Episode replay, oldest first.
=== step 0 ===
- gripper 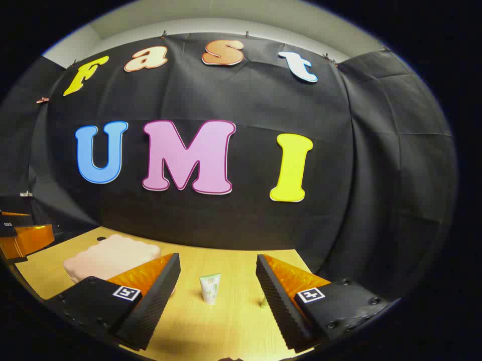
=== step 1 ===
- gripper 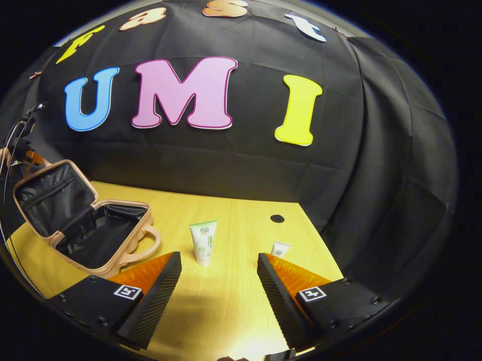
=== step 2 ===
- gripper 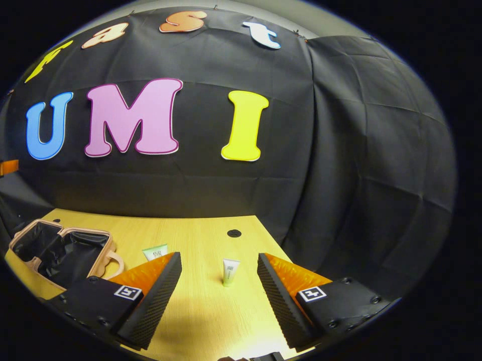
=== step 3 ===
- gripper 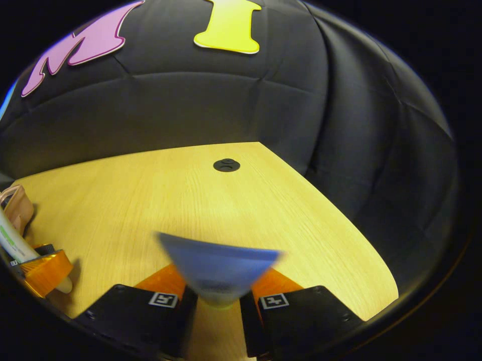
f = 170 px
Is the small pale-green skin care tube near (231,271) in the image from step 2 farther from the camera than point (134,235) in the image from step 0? No.
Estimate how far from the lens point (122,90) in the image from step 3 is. 21.6 centimeters.
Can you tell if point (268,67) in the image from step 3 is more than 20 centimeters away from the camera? Yes.
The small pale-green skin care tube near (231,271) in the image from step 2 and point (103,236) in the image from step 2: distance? 40.6 centimeters.
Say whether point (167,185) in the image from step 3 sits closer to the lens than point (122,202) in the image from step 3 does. No.
